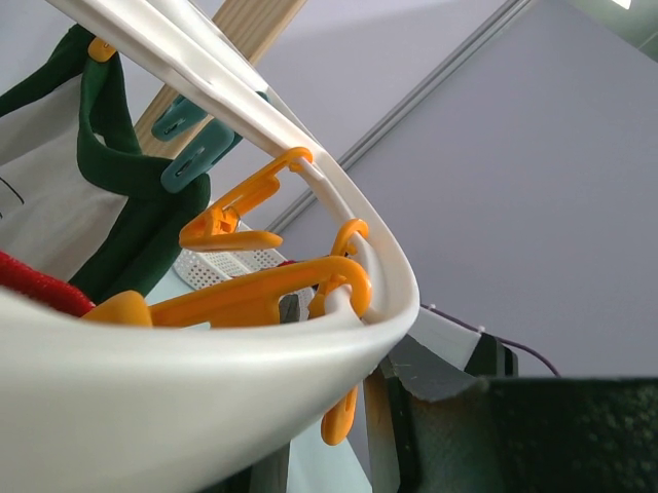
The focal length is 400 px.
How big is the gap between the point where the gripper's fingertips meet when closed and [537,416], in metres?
0.119

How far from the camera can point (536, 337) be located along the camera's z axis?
754 mm

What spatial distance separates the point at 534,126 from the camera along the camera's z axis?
831mm

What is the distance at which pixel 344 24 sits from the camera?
742mm

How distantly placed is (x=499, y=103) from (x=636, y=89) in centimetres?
25.2

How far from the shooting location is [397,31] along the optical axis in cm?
80.9

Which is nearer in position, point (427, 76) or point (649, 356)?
point (649, 356)

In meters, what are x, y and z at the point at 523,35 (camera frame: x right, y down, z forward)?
(0.450, -0.501, 0.880)

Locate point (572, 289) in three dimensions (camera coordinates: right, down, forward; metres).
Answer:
(0.466, 0.057, 0.744)

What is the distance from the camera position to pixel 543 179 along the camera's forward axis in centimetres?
80.2

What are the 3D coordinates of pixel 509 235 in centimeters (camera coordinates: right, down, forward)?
(37.6, -4.6, 80.8)

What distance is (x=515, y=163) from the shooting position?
2.725ft

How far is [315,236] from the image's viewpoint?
3.381 ft

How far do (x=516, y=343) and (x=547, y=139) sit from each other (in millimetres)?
423

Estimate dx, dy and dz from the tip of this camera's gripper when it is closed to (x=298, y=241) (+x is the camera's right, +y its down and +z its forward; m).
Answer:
(-0.064, -0.059, 0.900)

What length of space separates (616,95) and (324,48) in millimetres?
587

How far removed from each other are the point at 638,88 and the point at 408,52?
0.458 meters

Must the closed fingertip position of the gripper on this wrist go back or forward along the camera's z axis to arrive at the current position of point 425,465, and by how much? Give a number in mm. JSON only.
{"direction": "back", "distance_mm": 119}

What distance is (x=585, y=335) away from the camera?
0.722 metres

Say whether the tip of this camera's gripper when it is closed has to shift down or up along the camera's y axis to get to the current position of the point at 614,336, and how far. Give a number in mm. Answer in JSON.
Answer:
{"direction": "down", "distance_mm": 120}

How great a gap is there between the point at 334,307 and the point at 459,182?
840mm

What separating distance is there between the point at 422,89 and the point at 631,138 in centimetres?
43.8

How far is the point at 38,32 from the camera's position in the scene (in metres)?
0.530
